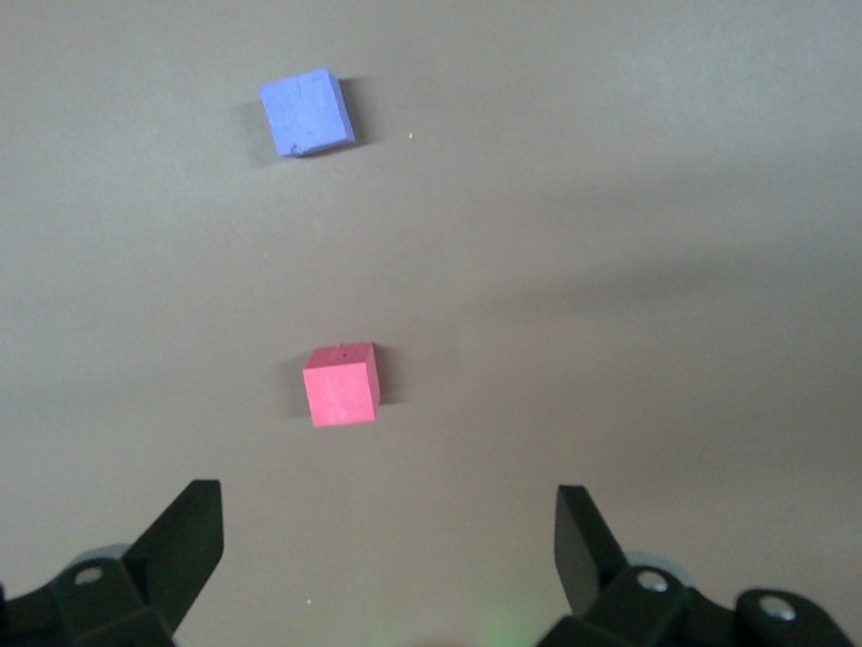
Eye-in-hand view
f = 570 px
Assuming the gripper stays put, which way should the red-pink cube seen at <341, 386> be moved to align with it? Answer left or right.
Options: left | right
right
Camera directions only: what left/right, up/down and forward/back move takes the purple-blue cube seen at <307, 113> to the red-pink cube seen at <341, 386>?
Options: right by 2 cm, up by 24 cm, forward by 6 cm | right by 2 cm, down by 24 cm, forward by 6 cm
right by 2 cm, down by 24 cm, forward by 6 cm
